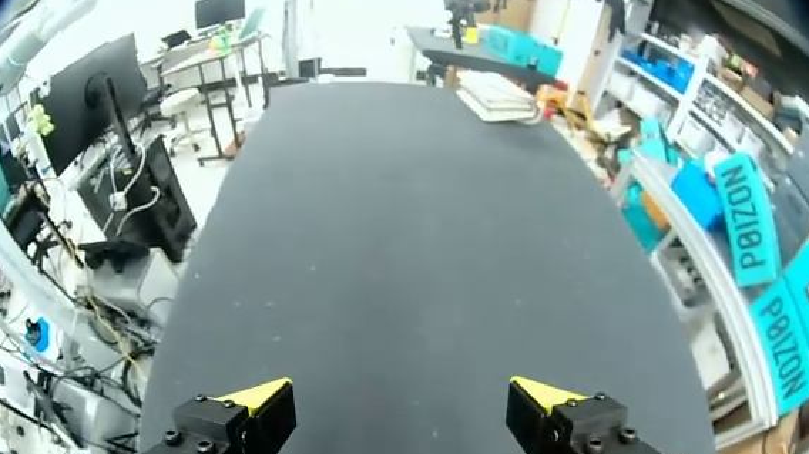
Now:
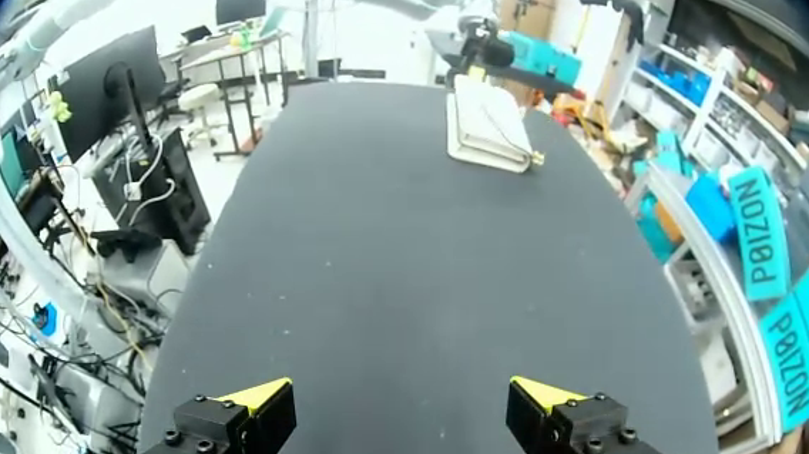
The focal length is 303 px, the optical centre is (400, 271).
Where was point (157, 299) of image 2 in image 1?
[147, 308]
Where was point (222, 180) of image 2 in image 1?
[207, 184]
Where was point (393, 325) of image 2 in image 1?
[384, 324]
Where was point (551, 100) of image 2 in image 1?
[534, 91]
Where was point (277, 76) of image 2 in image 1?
[257, 78]
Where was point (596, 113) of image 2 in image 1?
[578, 103]
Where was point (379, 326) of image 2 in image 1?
[370, 326]
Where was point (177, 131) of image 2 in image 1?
[159, 138]
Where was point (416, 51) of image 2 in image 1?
[396, 48]
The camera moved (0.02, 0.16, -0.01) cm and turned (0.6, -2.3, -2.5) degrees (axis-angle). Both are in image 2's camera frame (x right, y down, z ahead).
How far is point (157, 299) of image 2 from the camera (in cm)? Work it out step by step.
Match in image 1: (147, 308)
Lens distortion: too large to triangulate
Depth ≈ 79.8 cm
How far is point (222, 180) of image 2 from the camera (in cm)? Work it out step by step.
Match in image 1: (207, 184)
Lens distortion: too large to triangulate
Depth ≈ 159.6 cm
